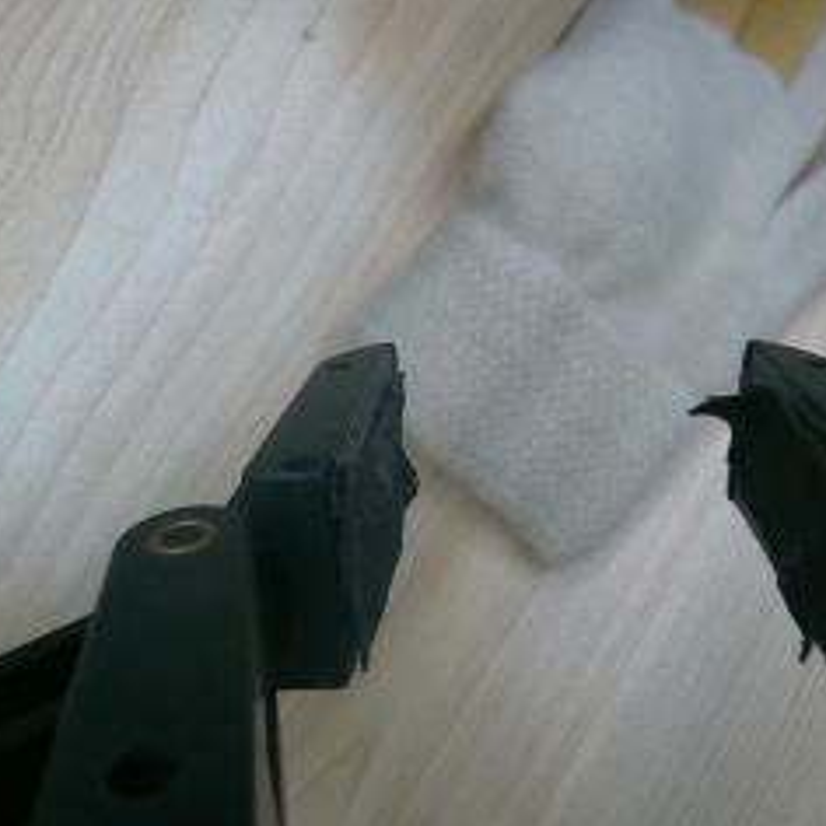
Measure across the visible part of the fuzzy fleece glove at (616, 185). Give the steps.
True span ≈ 9.1 cm
Opposite edges: (509, 91), (783, 331)
Span in pixels = √((783 − 509)² + (331 − 91)²) = 364 px
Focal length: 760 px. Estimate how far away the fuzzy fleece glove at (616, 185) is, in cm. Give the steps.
Distance = focal length × true span / span in pixels = 760 × 9.1 / 364 = 19.0 cm
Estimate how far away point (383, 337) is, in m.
0.168
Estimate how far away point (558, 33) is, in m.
0.208
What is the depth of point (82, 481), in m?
0.166
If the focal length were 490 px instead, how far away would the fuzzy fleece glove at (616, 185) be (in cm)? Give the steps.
Distance = focal length × true span / span in pixels = 490 × 9.1 / 364 = 12.2 cm
